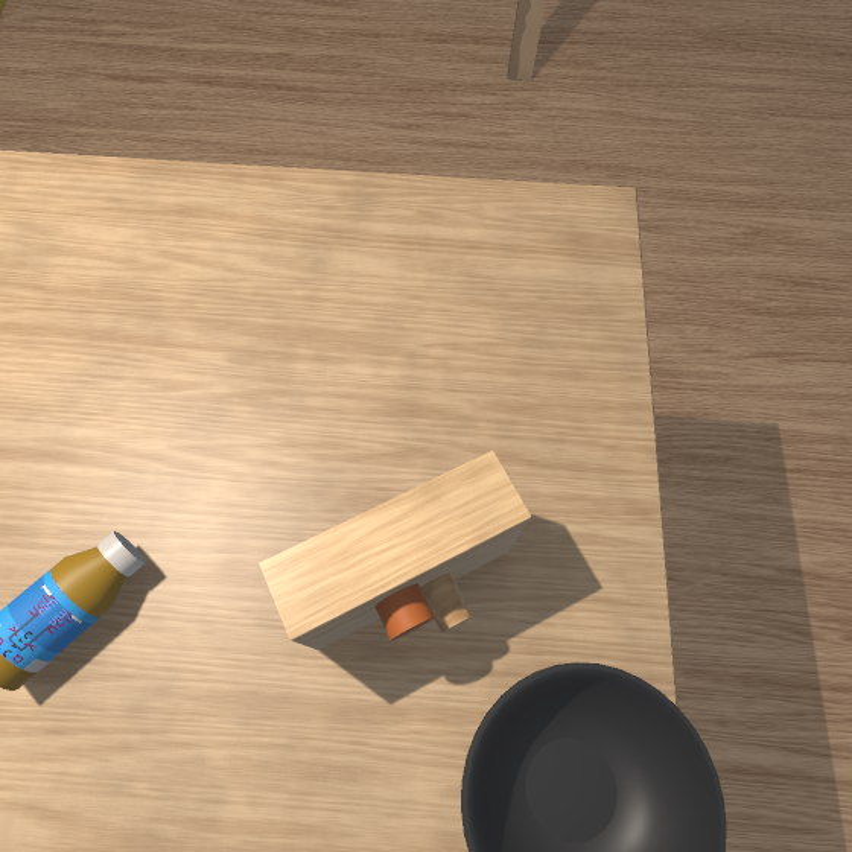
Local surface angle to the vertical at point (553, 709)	50°
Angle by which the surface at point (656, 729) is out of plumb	30°
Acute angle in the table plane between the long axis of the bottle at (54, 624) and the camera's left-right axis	45°
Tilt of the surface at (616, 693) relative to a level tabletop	63°
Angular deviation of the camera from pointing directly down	22°
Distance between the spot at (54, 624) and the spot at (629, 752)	37 cm
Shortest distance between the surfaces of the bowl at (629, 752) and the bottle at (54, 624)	24 cm
